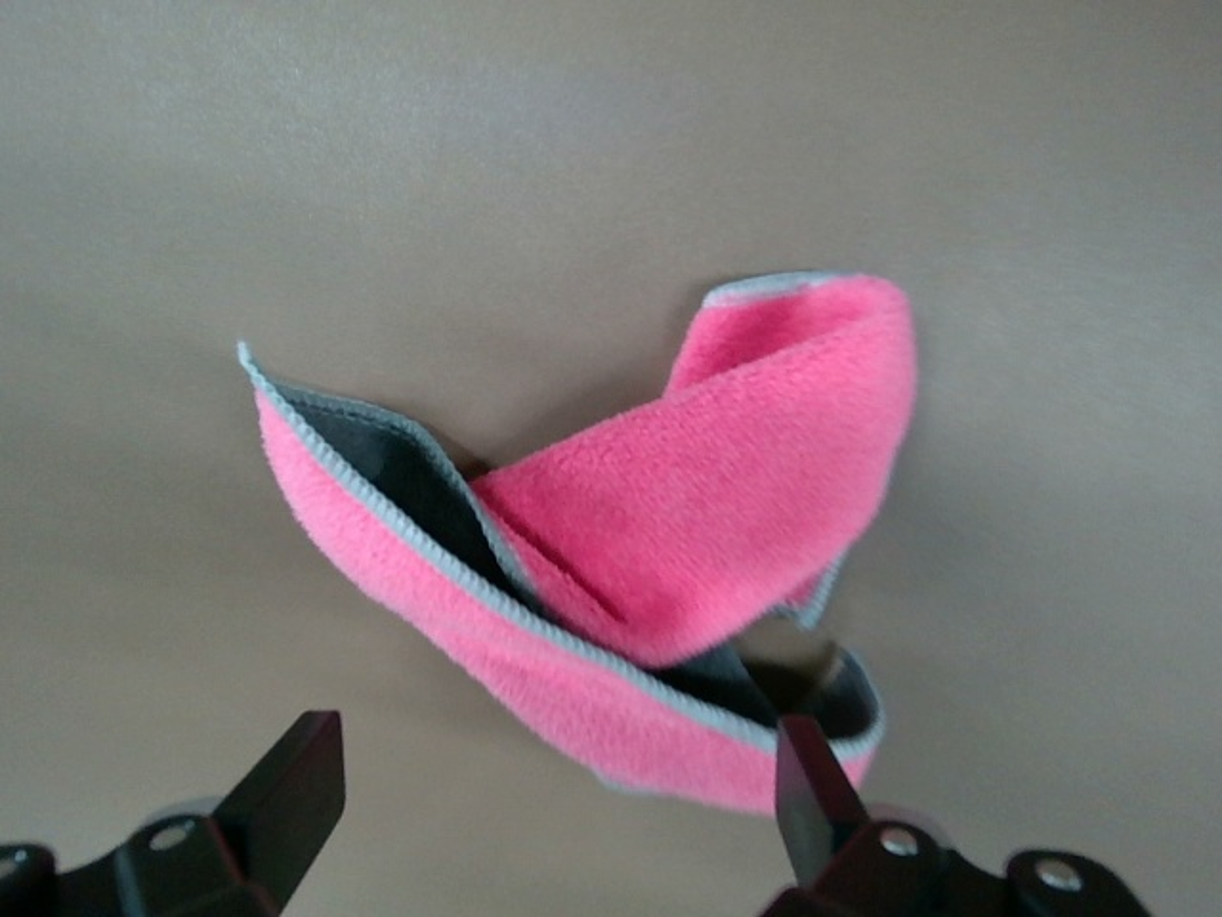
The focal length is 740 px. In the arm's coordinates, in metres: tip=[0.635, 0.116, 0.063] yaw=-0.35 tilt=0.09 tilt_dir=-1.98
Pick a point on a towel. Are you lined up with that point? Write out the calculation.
Towel: pixel (592, 577)
Where the gripper would land: (571, 687)
Gap right in the picture ≈ 0.005 m
Gap up in the picture ≈ 0.023 m
Picture right, in the arm's axes = (cos(yaw), sin(yaw)) = (cos(-0.35), sin(-0.35)) = (0.939, -0.343)
Picture up, in the arm's axes = (-sin(yaw), cos(yaw)) = (0.343, 0.939)
Move = gap right × picture right + gap up × picture up = 0.005 × (0.939, -0.343) + 0.023 × (0.343, 0.939) = (0.013, 0.020) m
Goal = tip + move = (0.635, 0.116) + (0.013, 0.020) = (0.648, 0.136) m
Length of the move = √(0.013² + 0.020²) = 0.024 m
Lined up (within 0.02 m)? 0.024 ≥ 0.02, so no
